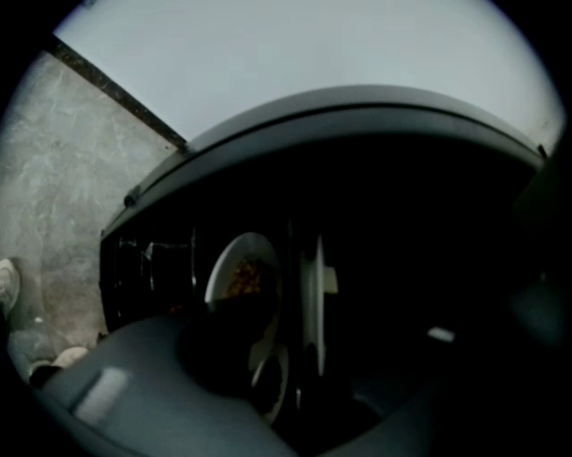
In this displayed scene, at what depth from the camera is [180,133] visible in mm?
469

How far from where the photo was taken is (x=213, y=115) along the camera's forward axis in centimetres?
43.8

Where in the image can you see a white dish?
[240,275]
